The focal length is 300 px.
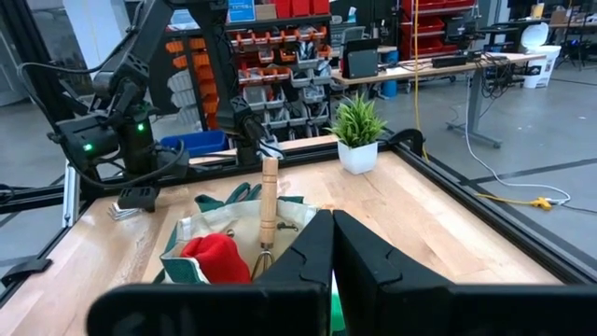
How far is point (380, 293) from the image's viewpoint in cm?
5.7

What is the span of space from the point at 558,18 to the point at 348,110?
6.327m

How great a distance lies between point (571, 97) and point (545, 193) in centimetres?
293.3

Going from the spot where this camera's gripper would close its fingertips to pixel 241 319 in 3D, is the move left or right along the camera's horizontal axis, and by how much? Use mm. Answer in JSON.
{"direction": "left", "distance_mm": 18}

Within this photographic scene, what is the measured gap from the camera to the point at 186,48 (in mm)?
2476

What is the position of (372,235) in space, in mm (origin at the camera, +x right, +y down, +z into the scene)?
(20, 18, 82)

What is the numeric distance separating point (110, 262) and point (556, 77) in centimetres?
657.9

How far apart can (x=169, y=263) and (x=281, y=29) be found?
225.6 cm

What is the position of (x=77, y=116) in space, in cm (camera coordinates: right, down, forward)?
(-46.6, -11.1, 62.7)

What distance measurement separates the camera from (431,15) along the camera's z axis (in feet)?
14.591

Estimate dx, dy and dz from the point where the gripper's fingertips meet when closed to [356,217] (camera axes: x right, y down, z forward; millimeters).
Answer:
(89, 66, 423)

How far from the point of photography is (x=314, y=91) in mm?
2371

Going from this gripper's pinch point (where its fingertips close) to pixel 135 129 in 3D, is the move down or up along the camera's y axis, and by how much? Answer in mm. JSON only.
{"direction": "up", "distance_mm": 86}

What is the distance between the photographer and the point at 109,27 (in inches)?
174.89

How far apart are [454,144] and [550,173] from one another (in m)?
0.832

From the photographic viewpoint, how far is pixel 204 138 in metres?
2.380

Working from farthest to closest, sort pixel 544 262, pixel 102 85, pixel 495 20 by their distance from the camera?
pixel 495 20
pixel 102 85
pixel 544 262

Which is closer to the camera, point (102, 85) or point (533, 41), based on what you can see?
point (102, 85)

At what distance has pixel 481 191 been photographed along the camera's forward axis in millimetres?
2149

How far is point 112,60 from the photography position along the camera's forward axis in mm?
492

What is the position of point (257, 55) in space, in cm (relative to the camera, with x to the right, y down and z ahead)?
(-32.4, -86.8, 230.4)

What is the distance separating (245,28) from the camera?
7.081 feet

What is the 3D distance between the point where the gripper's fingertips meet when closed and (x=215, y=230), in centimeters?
25.3

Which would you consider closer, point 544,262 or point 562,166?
point 544,262

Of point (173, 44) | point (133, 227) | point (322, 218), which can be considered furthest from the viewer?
point (173, 44)

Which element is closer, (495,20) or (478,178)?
(478,178)

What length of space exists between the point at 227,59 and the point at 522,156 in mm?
2870
